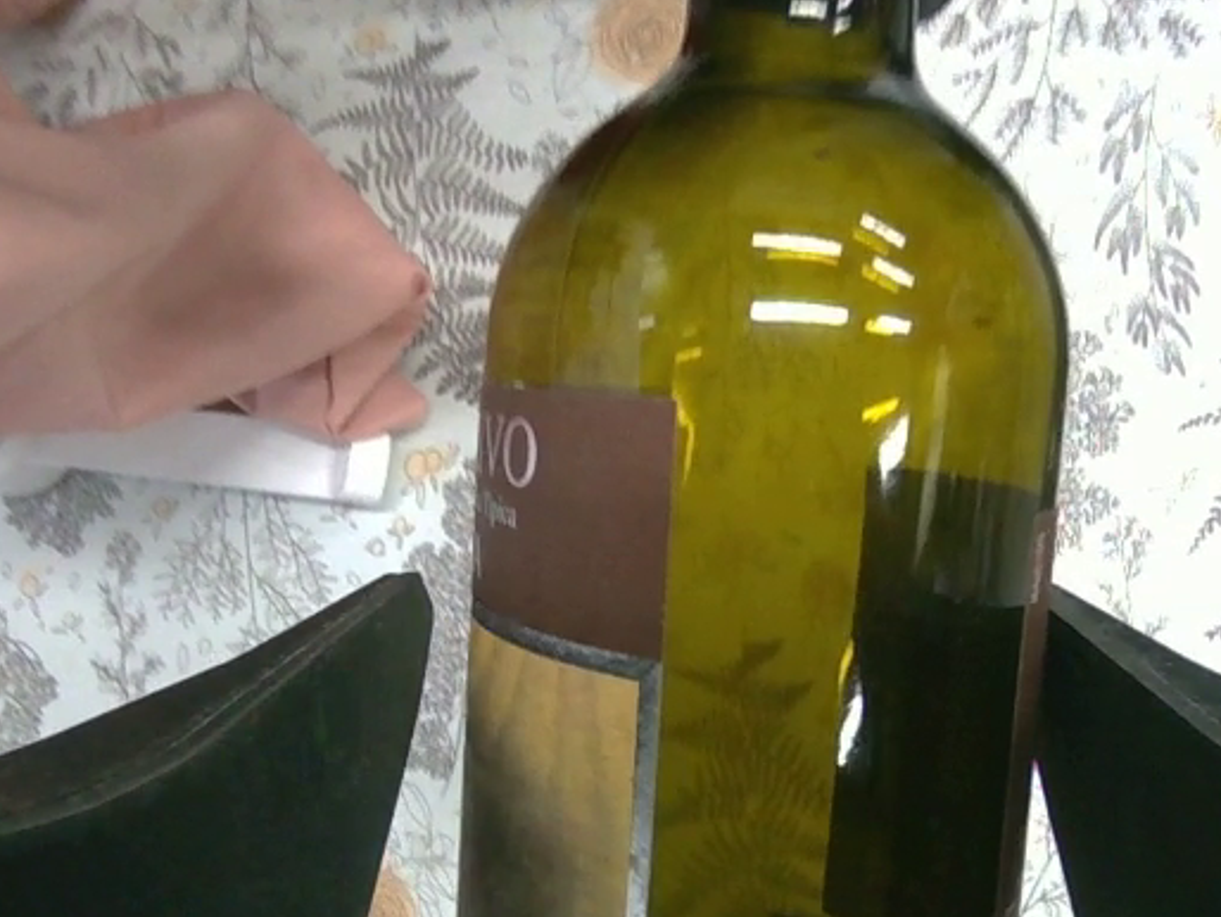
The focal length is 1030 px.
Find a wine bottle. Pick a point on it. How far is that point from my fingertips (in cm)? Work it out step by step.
Where the fingertips would meet: pixel (723, 601), depth: about 14.9 cm
Wine bottle: pixel (773, 395), depth: about 9.8 cm
Ahead = object depth - fingertip depth = 9.8 - 14.9 = -5.1 cm
Right of the fingertips: about 0.5 cm
Down from the fingertips: about -2.6 cm
Distance = sqrt(ahead^2 + right^2 + down^2) = sqrt((-5.1)^2 + 0.5^2 + (-2.6)^2) = 5.7 cm
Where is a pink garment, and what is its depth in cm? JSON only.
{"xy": [10, 276], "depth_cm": 21.9}
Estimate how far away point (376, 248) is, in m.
0.38
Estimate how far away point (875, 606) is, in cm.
10.0
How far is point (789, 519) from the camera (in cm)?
9.9
